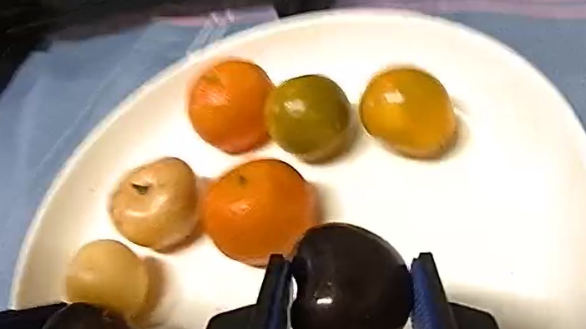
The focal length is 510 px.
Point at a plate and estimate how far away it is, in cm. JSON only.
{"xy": [510, 214], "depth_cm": 18.3}
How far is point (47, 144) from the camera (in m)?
0.319
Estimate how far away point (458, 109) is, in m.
0.220
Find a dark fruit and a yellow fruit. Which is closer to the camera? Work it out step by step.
Dark fruit: pixel (352, 285), depth ≈ 11.0 cm
Yellow fruit: pixel (403, 104), depth ≈ 20.8 cm
Compare the depths: 11.0 < 20.8
Closer to the camera: dark fruit
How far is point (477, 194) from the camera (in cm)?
19.6
